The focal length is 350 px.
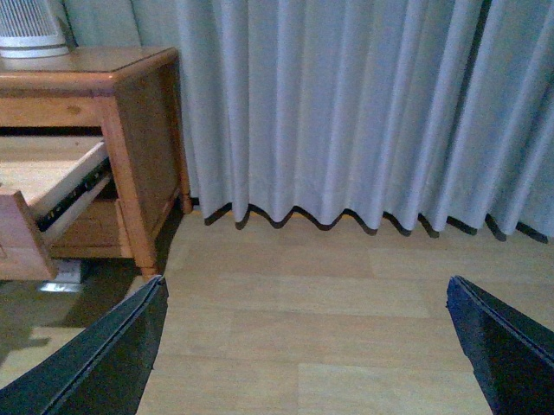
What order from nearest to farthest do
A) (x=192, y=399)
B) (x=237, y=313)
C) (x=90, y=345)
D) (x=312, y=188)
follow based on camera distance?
(x=90, y=345)
(x=192, y=399)
(x=237, y=313)
(x=312, y=188)

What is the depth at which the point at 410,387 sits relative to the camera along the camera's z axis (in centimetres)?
64.4

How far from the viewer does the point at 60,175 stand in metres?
0.544

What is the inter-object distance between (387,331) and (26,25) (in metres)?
0.990

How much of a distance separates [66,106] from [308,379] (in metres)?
0.658

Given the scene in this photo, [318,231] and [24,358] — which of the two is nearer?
[24,358]

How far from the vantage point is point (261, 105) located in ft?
2.941

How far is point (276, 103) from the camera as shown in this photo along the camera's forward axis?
86.6 centimetres

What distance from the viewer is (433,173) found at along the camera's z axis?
0.965 m

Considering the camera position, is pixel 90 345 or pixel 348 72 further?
pixel 348 72

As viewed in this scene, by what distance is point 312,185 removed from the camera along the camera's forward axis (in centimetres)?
101.1

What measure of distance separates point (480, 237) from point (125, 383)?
1184 mm

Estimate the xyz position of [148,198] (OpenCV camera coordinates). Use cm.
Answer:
(-27.3, -2.8, 72.9)

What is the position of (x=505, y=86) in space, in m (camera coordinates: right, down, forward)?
(0.548, -0.301, 0.821)

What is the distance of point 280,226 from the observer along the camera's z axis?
3.595 ft

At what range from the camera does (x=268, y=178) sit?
1013mm

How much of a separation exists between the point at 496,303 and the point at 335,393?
0.638 meters

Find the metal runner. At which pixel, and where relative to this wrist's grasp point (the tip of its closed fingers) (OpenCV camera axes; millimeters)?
(73,191), offset (-331, -54, 441)
